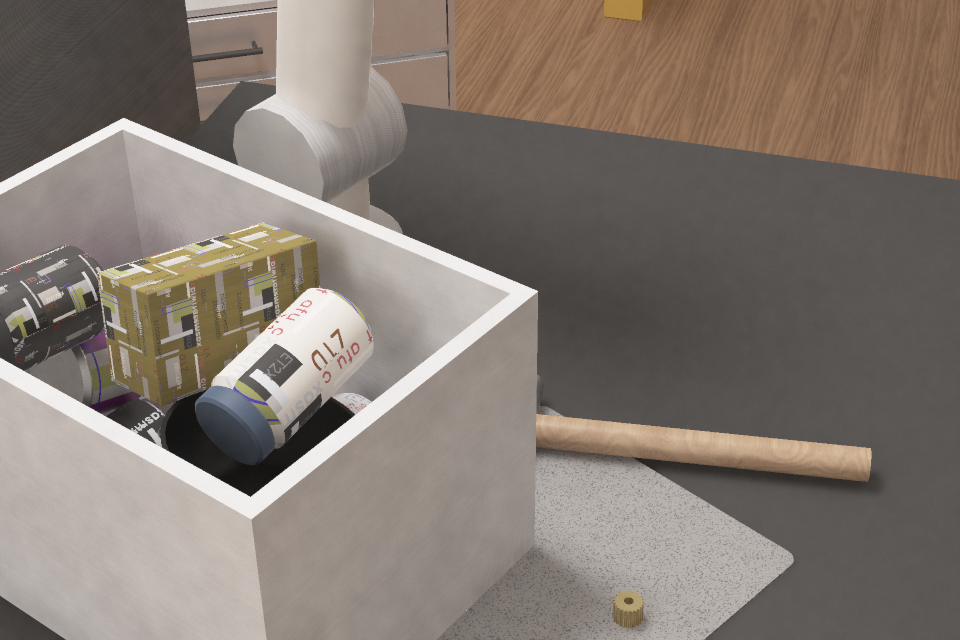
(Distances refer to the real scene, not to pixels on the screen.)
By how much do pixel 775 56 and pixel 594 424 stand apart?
8.904 ft

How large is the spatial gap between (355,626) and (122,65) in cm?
80.4

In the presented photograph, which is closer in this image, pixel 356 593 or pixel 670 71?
pixel 356 593

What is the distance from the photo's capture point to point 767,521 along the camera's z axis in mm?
1163

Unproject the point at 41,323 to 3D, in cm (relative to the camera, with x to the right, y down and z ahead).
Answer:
(-29.2, 0.2, 107.1)

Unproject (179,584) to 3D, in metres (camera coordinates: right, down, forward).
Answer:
(-0.174, 0.154, 0.934)

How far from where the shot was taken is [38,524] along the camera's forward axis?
1.013 meters

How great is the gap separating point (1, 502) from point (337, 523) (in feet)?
0.829

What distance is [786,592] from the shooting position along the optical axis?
1.105 metres

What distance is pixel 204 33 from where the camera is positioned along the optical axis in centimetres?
260.6

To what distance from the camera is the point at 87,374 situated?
1142 mm

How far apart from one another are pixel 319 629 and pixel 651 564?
11.09 inches

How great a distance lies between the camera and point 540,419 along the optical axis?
3.989 ft

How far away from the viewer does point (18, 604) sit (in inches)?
43.11

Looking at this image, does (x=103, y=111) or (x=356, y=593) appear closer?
(x=356, y=593)

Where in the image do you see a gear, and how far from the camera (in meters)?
(628, 609), 1.070 meters

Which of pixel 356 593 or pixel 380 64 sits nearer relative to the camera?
pixel 356 593

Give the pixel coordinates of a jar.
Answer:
(285,375)

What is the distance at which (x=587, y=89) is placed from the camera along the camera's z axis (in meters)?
3.640
